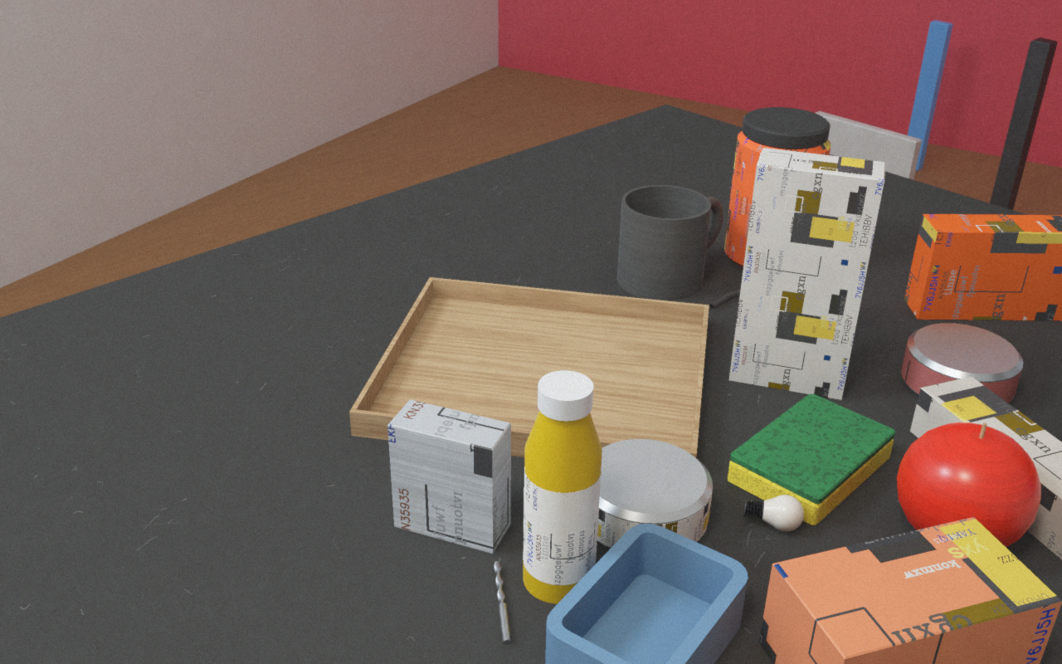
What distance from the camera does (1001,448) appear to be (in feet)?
2.068

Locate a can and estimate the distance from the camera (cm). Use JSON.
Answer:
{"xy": [961, 358], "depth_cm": 79.8}

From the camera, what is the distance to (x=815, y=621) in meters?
0.528

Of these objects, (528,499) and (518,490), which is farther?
(518,490)

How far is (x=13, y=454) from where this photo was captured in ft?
2.413

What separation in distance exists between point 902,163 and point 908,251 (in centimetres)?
194.8

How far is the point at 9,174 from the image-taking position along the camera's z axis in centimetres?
269.7

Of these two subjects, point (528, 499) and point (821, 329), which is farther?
point (821, 329)

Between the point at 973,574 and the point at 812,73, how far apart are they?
11.970 feet

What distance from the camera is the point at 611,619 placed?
1.979 feet

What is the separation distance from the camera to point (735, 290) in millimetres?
966

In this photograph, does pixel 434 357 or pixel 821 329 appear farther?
pixel 434 357

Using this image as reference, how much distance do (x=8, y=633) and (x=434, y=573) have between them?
24.2cm

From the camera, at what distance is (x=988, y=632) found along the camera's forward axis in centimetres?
53.4

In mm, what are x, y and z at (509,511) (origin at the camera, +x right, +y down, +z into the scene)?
(-14, 115, 670)

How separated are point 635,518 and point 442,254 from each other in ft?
1.495

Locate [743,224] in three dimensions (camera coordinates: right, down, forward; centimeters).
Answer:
(19.9, -10.1, 98.0)

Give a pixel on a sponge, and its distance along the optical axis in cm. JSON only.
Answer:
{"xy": [811, 456], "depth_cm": 70.6}

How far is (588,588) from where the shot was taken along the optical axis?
22.78 inches
